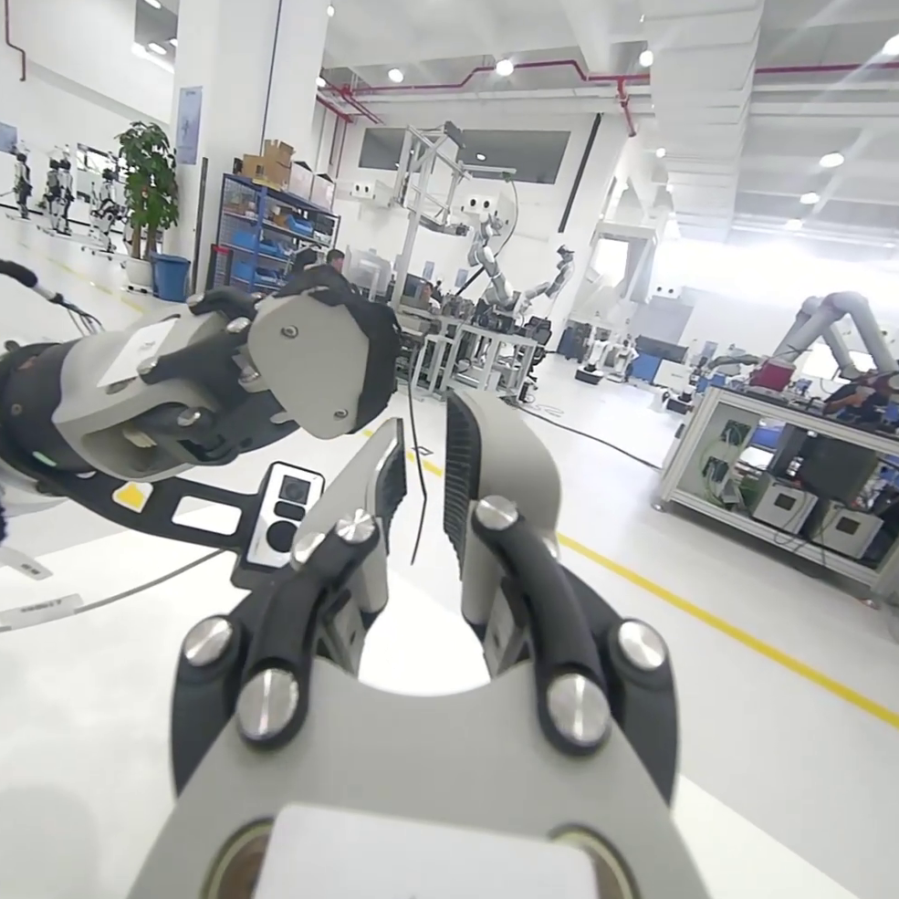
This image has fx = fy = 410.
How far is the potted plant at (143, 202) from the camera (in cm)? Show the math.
Physical size: about 48.4 cm
Edge pixels: (126, 204), (177, 200)
Apparent size = sqrt((177 - 126)^2 + (204 - 200)^2) = 51 px
Distance from the camera = focal length * physical size / apparent size = 410 * 48.4 / 51 = 389.1 cm
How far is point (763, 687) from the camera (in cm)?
150.2
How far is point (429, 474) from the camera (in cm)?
246.9
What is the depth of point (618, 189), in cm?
609.5
